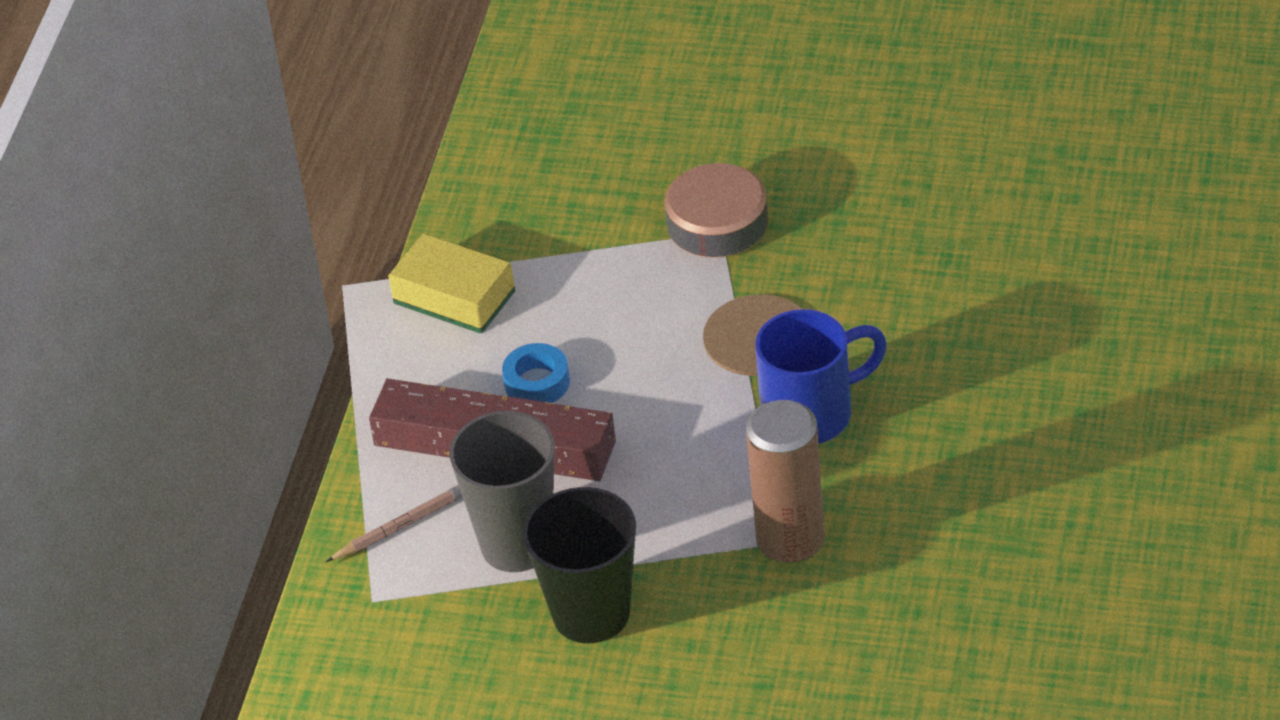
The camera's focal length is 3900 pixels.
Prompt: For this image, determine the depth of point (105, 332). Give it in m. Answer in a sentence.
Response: The range from the camera to point (105, 332) is 3.49 metres.

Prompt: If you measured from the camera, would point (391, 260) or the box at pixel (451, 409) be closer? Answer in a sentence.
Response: Point (391, 260) and the box at pixel (451, 409) differ in depth, and the closer of them is the box at pixel (451, 409).

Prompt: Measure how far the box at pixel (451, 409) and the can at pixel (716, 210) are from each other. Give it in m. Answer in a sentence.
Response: A string stretched from the box at pixel (451, 409) to the can at pixel (716, 210) would measure 0.30 metres.

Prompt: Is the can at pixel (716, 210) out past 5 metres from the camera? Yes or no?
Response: No.

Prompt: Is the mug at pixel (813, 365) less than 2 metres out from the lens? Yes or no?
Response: No.

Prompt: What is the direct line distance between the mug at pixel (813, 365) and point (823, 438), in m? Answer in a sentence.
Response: A straight line from the mug at pixel (813, 365) to point (823, 438) would be 0.07 metres long.

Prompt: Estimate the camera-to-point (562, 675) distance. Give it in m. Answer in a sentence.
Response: The range from the camera to point (562, 675) is 2.93 metres.

